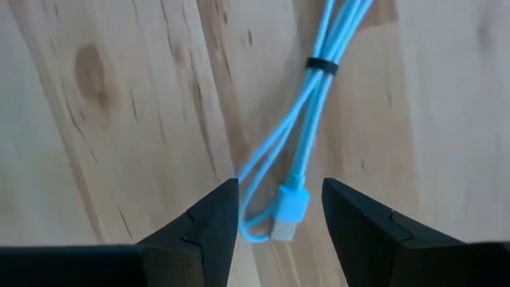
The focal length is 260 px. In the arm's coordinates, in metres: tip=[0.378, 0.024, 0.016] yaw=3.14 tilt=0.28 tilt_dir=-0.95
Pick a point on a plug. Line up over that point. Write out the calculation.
Plug: at (289, 214)
Going straight down, the gripper lands at: (287, 177)
Error right in the image ≈ 0.001 m
Error up in the image ≈ -0.018 m
Image right, in the arm's axes = (cos(yaw), sin(yaw)) = (cos(3.14), sin(3.14)) = (-1.000, 0.002)
Image up, in the arm's axes = (-sin(yaw), cos(yaw)) = (-0.002, -1.000)
Move = error right * image right + error up * image up = 0.001 * (-1.000, 0.002) + (-0.018) * (-0.002, -1.000) = (-0.001, 0.018) m
New position = tip + move = (0.378, 0.024) + (-0.001, 0.018) = (0.377, 0.042) m
Distance to move = sqrt((-0.001)^2 + 0.018^2) = 0.018 m
Already lined up (within 0.02 m)? 0.018 < 0.02, so yes
